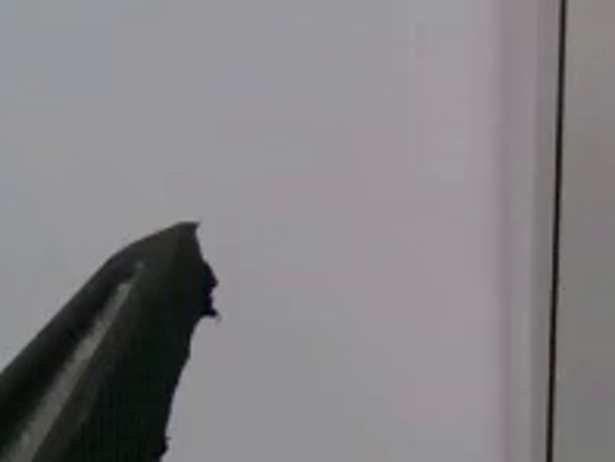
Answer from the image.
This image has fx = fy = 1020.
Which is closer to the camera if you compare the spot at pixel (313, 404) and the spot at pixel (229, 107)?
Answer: Of the spot at pixel (313, 404) and the spot at pixel (229, 107), the shallower in depth is the spot at pixel (229, 107).
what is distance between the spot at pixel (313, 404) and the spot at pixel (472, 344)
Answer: Between the spot at pixel (313, 404) and the spot at pixel (472, 344), the distance is 0.134 meters.
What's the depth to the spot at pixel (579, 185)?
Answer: By my estimate, the spot at pixel (579, 185) is 0.389 meters from the camera.
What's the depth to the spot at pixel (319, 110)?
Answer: The range from the camera to the spot at pixel (319, 110) is 0.656 meters.
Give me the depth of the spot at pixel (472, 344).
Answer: From the lens, the spot at pixel (472, 344) is about 0.742 meters away.
